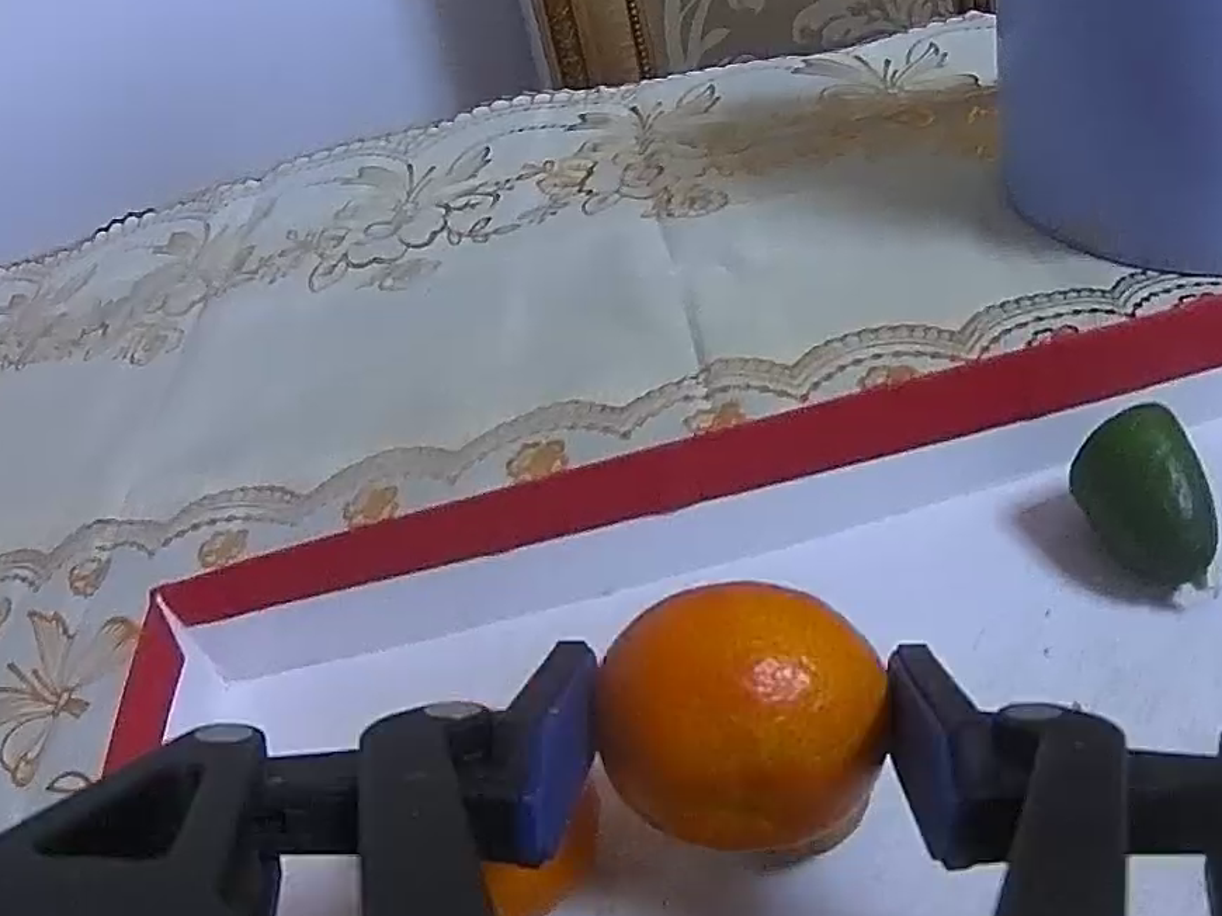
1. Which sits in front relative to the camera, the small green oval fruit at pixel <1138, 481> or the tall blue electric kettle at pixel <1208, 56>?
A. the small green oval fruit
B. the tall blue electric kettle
A
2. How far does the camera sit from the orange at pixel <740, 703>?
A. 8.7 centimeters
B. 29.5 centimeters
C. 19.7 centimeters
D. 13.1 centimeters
D
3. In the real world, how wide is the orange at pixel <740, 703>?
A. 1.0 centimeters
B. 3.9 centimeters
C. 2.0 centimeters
B
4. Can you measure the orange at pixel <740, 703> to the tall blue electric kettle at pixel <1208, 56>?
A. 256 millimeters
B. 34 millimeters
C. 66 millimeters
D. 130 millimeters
A
